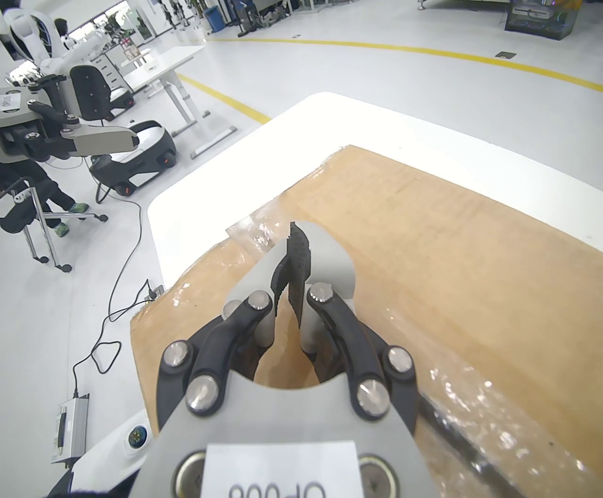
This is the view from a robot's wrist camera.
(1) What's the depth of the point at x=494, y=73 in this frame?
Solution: about 1367 millimetres
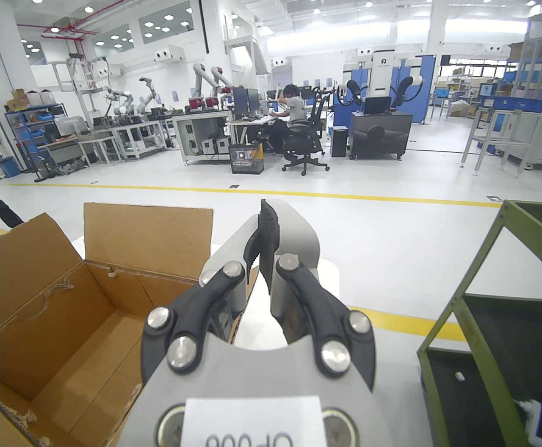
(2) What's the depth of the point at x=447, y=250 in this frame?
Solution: about 1368 millimetres
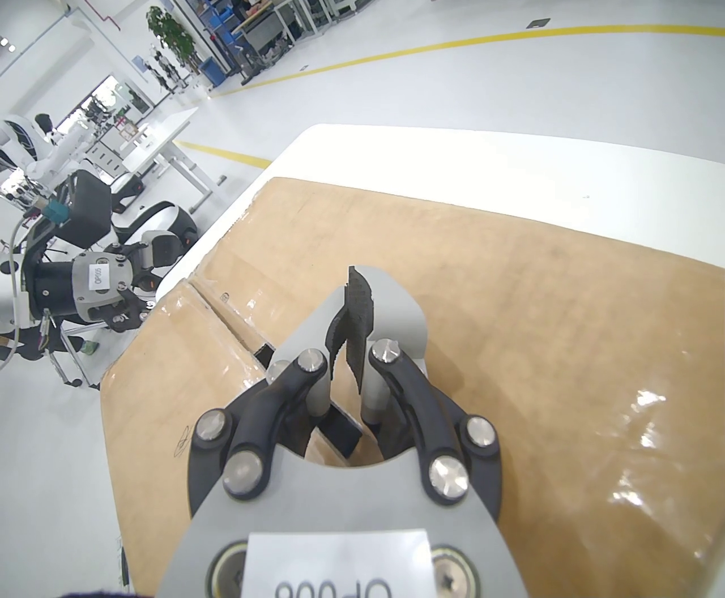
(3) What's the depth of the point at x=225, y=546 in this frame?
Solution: about 46 millimetres
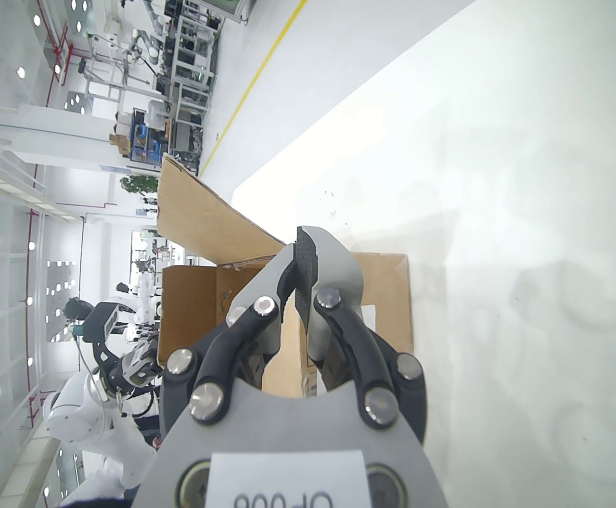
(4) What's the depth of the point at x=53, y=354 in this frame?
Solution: about 4873 millimetres
